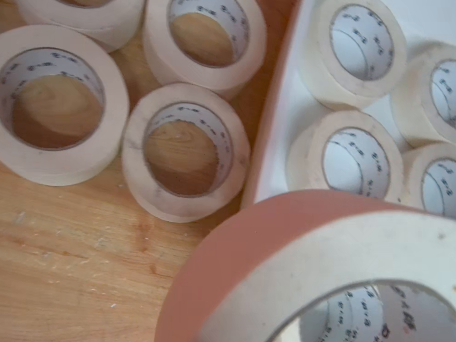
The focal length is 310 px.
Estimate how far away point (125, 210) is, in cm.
28.1
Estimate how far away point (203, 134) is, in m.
0.310
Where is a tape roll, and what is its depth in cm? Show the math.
Position in the image: (30, 52)
Edges: (25, 178), (64, 28)
Span in pixels = √((64 − 25)² + (178 − 28)²) = 155 px
True span ≈ 11.9 cm
Distance = focal length × true span / span in pixels = 310 × 11.9 / 155 = 23.8 cm
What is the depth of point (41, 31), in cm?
24.6
